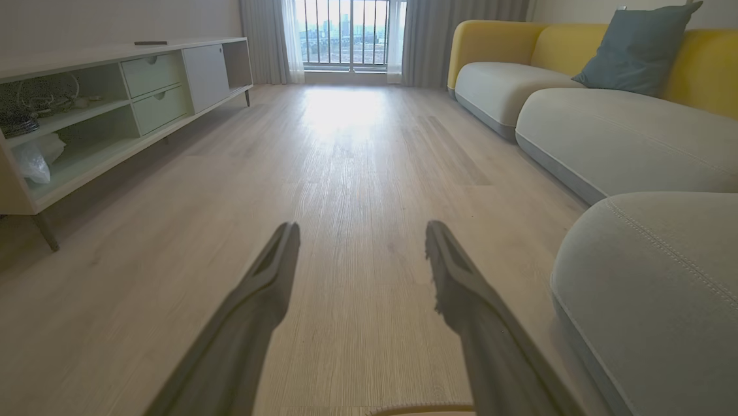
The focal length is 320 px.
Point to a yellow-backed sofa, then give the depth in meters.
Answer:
(609, 131), 1.020 meters

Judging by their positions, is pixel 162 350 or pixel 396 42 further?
pixel 396 42

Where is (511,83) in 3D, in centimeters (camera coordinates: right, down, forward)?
(77.3, -68.0, 170.2)

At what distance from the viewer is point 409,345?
0.68m

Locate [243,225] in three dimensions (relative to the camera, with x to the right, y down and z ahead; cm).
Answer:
(-40.6, 5.6, 103.7)

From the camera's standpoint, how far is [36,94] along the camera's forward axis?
0.94 m

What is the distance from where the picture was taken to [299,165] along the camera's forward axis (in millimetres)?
1461

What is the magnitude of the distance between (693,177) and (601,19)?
6.834ft

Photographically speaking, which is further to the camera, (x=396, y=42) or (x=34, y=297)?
(x=396, y=42)

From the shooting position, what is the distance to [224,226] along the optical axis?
1.03 m

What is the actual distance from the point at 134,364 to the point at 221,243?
0.38 meters

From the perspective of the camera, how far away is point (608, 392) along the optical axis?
53.2cm

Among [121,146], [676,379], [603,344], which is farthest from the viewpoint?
[121,146]

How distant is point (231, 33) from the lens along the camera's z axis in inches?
108.74

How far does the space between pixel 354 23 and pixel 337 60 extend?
408 mm

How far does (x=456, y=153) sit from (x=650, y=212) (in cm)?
115.9

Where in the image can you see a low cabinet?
(87, 117)

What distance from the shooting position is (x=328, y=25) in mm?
3240

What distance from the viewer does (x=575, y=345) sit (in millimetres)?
618
